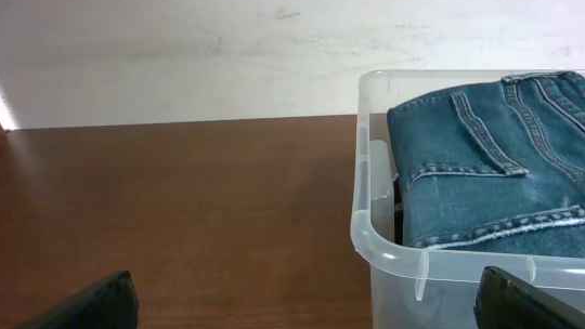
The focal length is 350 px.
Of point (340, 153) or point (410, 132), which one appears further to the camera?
point (340, 153)

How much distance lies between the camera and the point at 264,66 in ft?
1.959

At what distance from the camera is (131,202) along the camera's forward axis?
43.8 centimetres

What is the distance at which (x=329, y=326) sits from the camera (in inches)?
10.64

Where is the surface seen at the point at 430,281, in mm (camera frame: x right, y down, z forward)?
(64, 54, 159)

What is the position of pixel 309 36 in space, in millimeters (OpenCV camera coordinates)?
(27, -208, 568)

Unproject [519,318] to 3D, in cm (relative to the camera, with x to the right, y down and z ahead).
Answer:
(5.0, 3.4, 7.5)

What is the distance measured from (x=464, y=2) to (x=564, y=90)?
29.0cm

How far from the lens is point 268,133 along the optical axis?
22.66 inches

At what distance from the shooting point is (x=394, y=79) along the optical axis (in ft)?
1.208

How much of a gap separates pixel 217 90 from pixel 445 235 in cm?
50.7

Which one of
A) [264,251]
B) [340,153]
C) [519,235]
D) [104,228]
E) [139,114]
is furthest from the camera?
[139,114]

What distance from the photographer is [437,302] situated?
17.9 centimetres

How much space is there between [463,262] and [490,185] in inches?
3.74

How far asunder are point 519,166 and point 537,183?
2.1cm

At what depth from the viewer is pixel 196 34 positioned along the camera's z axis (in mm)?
580

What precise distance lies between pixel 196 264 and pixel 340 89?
0.392 m

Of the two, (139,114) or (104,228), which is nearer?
(104,228)

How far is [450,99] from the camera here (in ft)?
1.093

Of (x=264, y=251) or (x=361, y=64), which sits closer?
(x=264, y=251)

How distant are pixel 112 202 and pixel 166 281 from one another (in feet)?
0.558

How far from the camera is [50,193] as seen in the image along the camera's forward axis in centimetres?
47.2

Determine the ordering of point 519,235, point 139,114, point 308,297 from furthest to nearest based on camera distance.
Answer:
point 139,114 > point 308,297 > point 519,235
